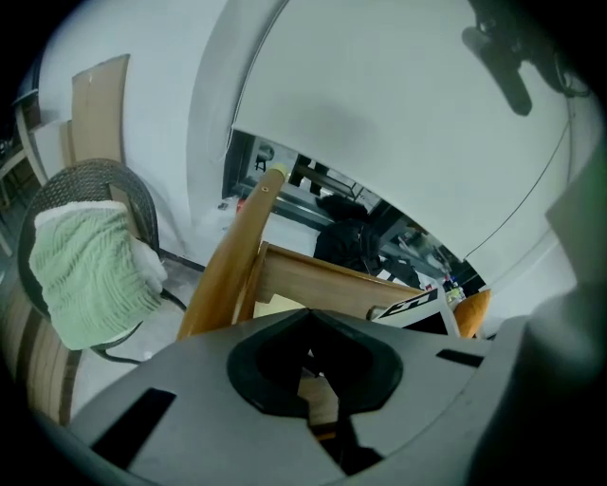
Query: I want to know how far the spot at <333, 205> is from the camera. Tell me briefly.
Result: Depth: 36 inches.
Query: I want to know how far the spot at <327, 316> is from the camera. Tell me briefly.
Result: Depth: 4 inches.
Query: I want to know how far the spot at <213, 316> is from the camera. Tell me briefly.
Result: Depth: 3 inches.
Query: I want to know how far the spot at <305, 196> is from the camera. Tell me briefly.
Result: Depth: 40 inches.
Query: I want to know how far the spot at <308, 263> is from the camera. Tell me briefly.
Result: Depth: 10 inches.
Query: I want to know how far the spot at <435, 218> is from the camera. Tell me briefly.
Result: Depth: 23 inches.
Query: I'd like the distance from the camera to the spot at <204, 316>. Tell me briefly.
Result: About 3 inches.
